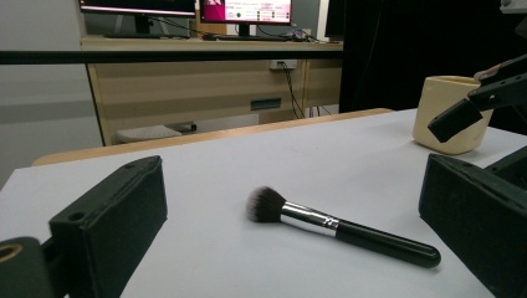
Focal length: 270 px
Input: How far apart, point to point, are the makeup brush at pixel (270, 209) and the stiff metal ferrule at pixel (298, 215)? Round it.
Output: ~3 cm
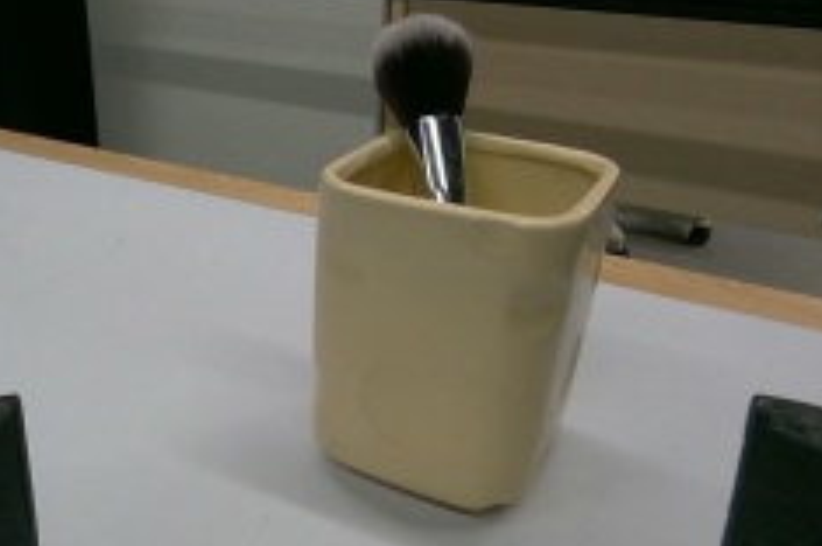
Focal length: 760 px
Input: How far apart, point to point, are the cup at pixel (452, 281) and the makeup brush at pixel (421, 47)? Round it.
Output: ~9 cm
